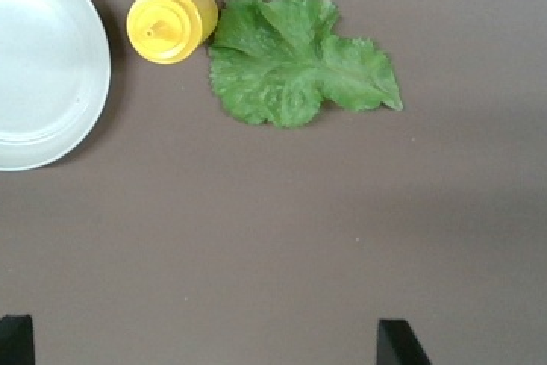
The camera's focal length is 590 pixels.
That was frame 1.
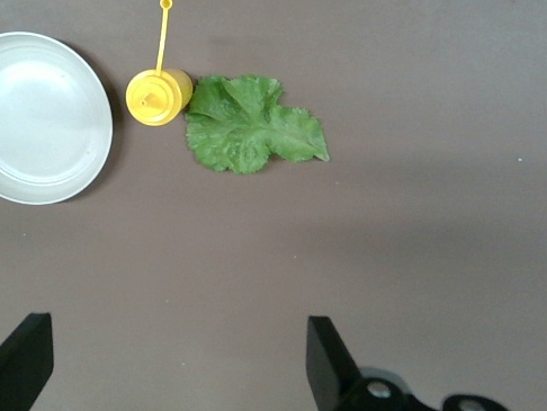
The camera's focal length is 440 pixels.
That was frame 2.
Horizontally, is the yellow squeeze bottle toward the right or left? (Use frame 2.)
left
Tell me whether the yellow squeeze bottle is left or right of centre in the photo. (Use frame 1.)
left
